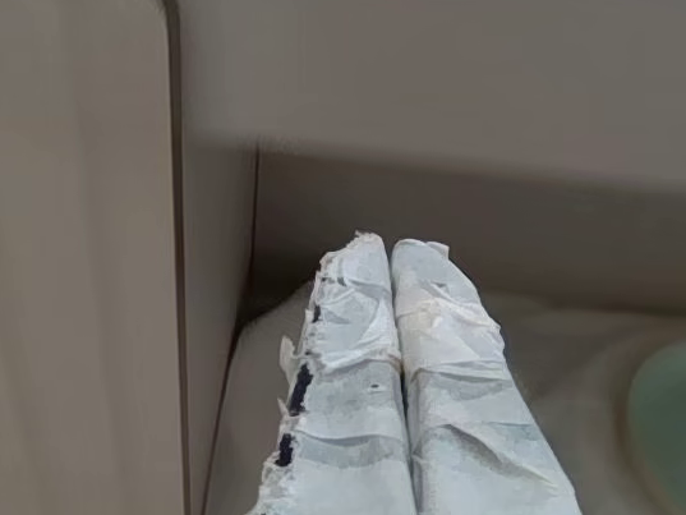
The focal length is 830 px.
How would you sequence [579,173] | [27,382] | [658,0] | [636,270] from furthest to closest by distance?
[636,270] > [27,382] > [579,173] > [658,0]

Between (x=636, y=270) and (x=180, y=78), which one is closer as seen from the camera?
(x=180, y=78)

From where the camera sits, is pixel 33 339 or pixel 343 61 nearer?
pixel 343 61

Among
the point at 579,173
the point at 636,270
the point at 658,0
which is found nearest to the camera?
the point at 658,0

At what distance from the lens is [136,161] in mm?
271

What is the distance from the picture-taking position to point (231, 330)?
594mm

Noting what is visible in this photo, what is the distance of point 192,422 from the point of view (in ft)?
1.28

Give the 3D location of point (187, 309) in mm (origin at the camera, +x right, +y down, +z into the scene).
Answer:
(-61, 21, 323)

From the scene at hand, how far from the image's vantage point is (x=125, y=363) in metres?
0.33

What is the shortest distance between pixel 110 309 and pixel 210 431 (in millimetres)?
207

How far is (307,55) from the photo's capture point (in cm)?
25.9

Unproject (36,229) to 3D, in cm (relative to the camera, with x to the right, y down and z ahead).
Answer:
(-10.8, -1.0, 29.1)

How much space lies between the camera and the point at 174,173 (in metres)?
0.27

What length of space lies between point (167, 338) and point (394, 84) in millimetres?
133

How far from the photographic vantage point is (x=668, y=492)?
1.853 ft

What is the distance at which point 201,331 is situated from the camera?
1.271ft

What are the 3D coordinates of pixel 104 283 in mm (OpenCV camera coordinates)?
(-89, 10, 307)

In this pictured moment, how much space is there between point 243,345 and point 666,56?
0.43m

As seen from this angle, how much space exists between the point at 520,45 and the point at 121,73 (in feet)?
0.39

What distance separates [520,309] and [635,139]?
492mm

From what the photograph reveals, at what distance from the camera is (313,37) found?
0.25 m

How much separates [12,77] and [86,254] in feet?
0.23

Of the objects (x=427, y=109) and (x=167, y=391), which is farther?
(x=167, y=391)
